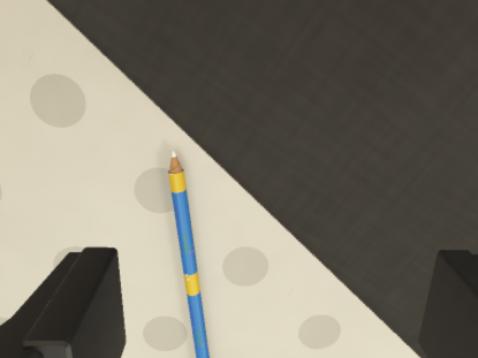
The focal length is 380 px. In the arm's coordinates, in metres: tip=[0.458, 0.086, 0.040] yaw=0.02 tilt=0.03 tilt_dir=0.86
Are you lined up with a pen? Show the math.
Pen: pixel (190, 274)
Going straight down, the gripper lands at: (250, 152)
Offset right in the picture ~ -0.029 m
Offset up in the picture ~ -0.061 m
Picture right, in the arm's axes = (cos(yaw), sin(yaw)) = (cos(0.02), sin(0.02)) = (1.000, 0.020)
Picture up, in the arm's axes = (-sin(yaw), cos(yaw)) = (-0.020, 1.000)
Move = offset right * picture right + offset up * picture up = -0.029 * (1.000, 0.020) + (-0.061) * (-0.020, 1.000) = (-0.028, -0.062) m
New position = tip + move = (0.458, 0.086) + (-0.028, -0.062) = (0.430, 0.024) m
Distance to move = sqrt((-0.028)**2 + (-0.062)**2) = 0.068 m
Lined up (within 0.02 m)? 0.068 >= 0.02, so no
